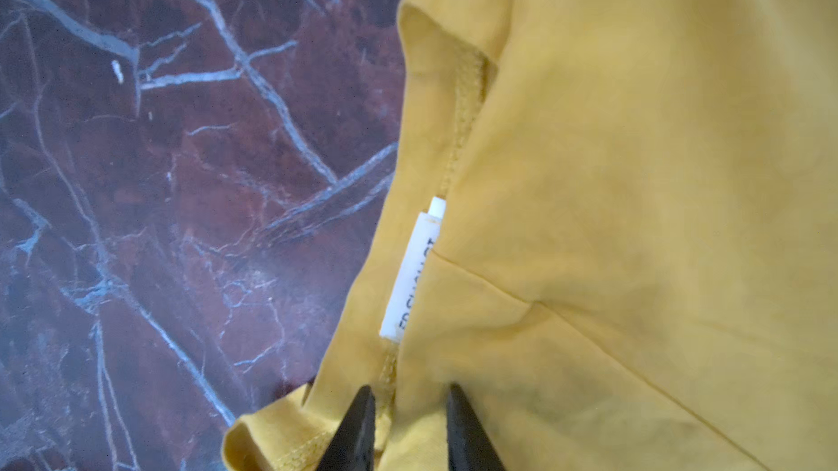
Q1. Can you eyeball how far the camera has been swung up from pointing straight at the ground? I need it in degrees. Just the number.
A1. 17

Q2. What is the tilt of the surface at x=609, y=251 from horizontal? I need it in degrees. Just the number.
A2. 2

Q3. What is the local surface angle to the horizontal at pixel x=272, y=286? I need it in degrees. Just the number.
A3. 0

